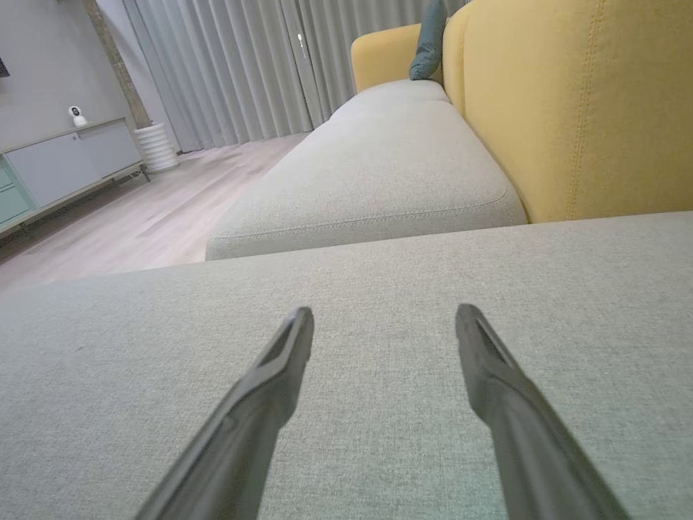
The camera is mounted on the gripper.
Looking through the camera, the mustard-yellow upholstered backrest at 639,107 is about 37.6 cm away.
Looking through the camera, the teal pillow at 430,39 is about 208.0 cm away.
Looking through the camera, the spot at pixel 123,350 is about 29.6 cm away.
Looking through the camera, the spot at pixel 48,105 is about 262.7 cm away.
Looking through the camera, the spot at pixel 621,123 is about 38.9 cm away.
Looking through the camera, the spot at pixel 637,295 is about 22.0 cm away.
